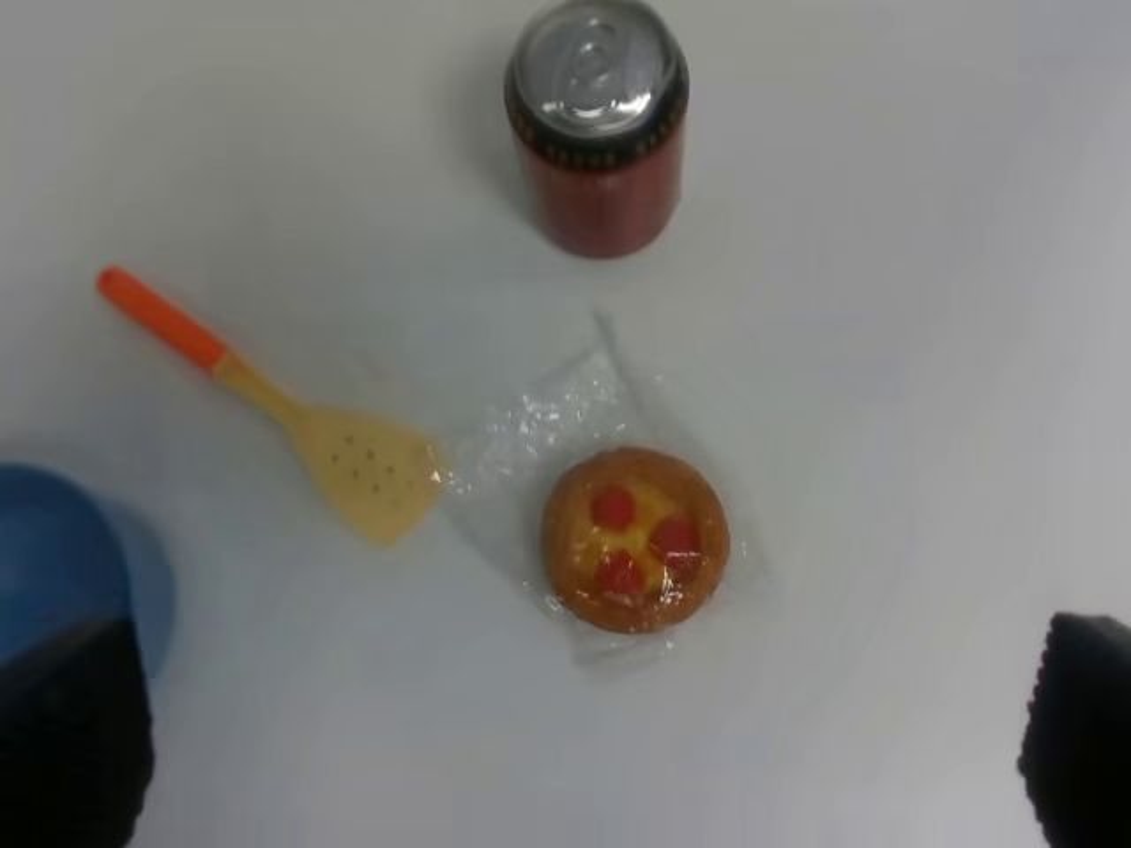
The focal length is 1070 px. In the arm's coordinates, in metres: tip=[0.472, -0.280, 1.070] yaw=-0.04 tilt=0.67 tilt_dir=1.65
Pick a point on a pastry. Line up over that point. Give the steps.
Pastry: pixel (635, 537)
Going straight down, the gripper lands at: (621, 714)
Gap right in the picture ≈ 0.006 m
Gap up in the picture ≈ 0.064 m
Picture right, in the arm's axes = (cos(yaw), sin(yaw)) = (cos(-0.04), sin(-0.04)) = (0.999, -0.040)
Picture up, in the arm's axes = (-sin(yaw), cos(yaw)) = (0.040, 0.999)
Move = gap right × picture right + gap up × picture up = 0.006 × (0.999, -0.040) + 0.064 × (0.040, 0.999) = (0.009, 0.064) m
New position = tip + move = (0.472, -0.280) + (0.009, 0.064) = (0.481, -0.216) m
Distance to move = √(0.009² + 0.064²) = 0.065 m
Lined up to begin with (within 0.02 m)? 0.065 ≥ 0.02, so no
